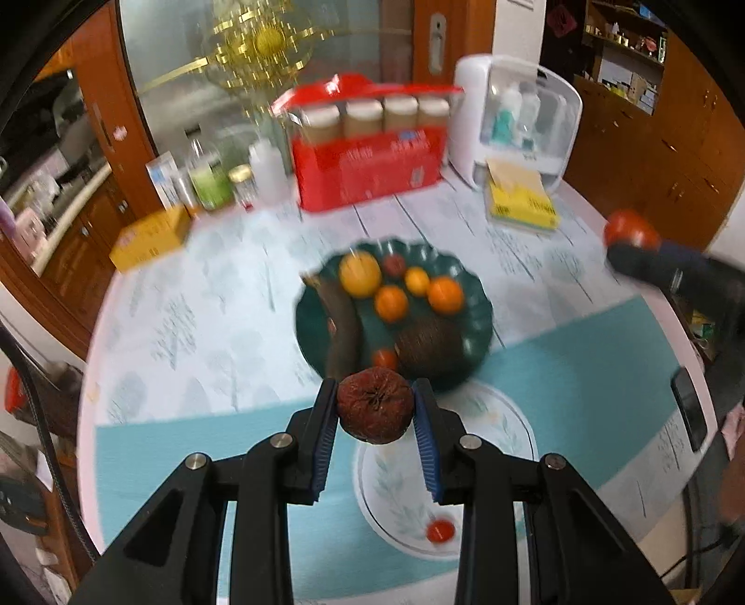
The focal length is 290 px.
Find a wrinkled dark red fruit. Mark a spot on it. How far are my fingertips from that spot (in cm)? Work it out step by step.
Where the fingertips would meet: at (370, 390), depth ≈ 13.1 cm
Wrinkled dark red fruit: at (375, 404), depth ≈ 10.4 cm
Ahead = object depth - fingertip depth = 10.4 - 13.1 = -2.7 cm
Right of the fingertips ≈ 0.2 cm
Down from the fingertips ≈ -0.2 cm
Total distance = √(ahead² + right² + down²) = √((-2.7)² + 0.2² + (-0.2)²) = 2.7 cm
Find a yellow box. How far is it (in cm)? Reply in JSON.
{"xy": [152, 238], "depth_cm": 42.0}
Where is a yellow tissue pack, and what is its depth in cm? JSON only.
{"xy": [522, 205], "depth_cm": 42.6}
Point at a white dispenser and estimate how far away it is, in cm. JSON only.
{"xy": [517, 121], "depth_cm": 44.7}
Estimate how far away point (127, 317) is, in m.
0.374
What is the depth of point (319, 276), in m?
0.372
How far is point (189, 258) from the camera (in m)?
0.443
